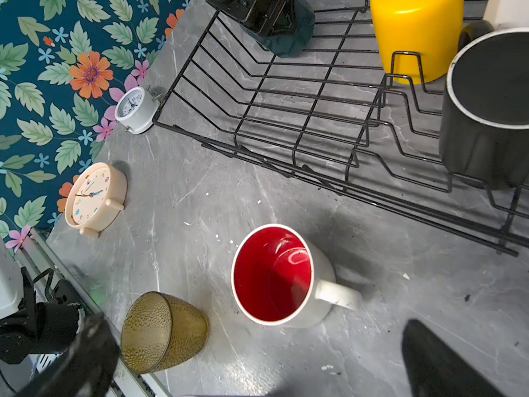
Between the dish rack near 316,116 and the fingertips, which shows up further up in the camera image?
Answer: In the camera image, the dish rack near 316,116 appears further up.
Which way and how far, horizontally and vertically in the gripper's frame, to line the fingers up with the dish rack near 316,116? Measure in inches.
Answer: It's 3.5in to the right and 1.5in down.
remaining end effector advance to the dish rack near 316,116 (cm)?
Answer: Approx. 33.1cm.
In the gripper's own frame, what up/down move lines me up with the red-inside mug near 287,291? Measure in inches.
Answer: Move 7.0in down.
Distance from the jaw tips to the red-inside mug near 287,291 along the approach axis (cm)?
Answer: Approx. 17.2cm.
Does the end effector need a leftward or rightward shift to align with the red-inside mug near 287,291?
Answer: Right for the red-inside mug near 287,291.
